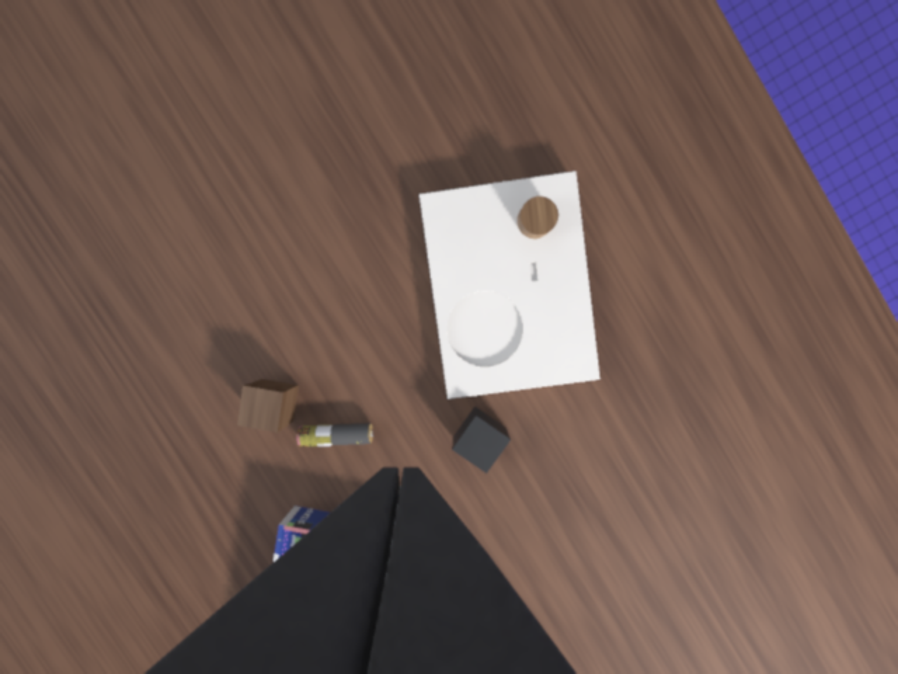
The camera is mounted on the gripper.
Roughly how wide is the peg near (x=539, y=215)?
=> 2 cm.
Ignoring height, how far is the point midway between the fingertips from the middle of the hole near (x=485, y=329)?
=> 5 cm.
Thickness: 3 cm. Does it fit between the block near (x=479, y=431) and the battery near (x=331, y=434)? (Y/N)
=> Y.
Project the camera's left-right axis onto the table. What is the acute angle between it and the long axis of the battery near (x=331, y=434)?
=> 3°.
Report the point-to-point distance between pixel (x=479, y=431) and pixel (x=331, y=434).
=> 10 cm.
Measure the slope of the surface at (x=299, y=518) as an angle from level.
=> 90°.
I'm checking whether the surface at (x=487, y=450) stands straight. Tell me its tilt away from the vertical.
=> 90°.
